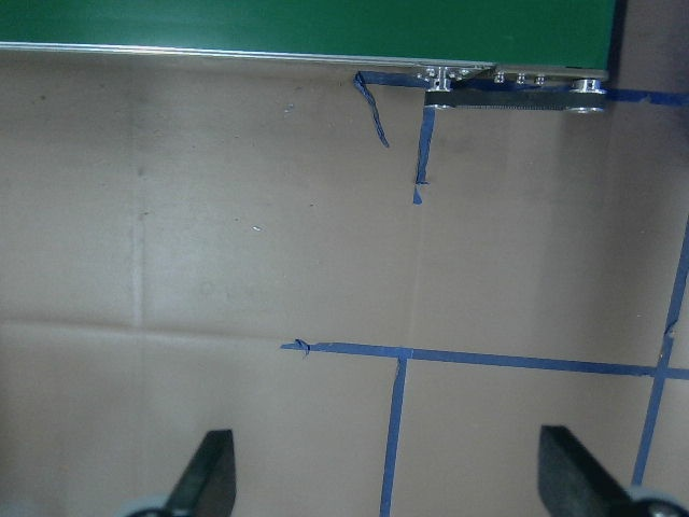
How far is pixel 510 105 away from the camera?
36.5 centimetres

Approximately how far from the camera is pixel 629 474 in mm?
486

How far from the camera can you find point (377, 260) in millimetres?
451

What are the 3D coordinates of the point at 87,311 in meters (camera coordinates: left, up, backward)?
(0.242, -0.050, -0.467)

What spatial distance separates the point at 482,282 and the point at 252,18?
28.6 cm

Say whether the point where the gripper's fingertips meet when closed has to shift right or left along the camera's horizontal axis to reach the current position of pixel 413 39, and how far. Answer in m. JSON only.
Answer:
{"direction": "right", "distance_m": 0.035}

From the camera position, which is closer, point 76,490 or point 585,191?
point 585,191

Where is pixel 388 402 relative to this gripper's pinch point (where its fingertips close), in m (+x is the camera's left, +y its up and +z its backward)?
(-0.028, -0.080, -0.318)

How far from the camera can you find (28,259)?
0.46 meters

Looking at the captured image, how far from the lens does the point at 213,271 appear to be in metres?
0.46

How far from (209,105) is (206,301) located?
174 mm

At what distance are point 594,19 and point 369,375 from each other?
33.8cm

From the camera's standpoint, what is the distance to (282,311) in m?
0.46

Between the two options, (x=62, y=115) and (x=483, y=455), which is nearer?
(x=62, y=115)

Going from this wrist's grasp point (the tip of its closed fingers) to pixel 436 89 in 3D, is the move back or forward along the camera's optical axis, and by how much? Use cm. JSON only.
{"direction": "forward", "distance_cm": 21.7}

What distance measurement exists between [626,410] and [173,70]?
0.51 m

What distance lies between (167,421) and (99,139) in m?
0.27

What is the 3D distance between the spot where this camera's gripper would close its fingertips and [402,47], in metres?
0.28

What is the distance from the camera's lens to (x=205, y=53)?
351 mm

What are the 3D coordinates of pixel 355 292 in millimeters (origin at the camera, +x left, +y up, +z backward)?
(-8, -31, -457)

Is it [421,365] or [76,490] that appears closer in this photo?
[421,365]

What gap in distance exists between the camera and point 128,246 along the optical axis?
17.86 inches

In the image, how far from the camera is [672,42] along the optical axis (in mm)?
408

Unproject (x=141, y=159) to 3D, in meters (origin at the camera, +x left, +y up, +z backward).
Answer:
(0.180, 0.086, -0.438)

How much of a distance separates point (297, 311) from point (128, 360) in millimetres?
169
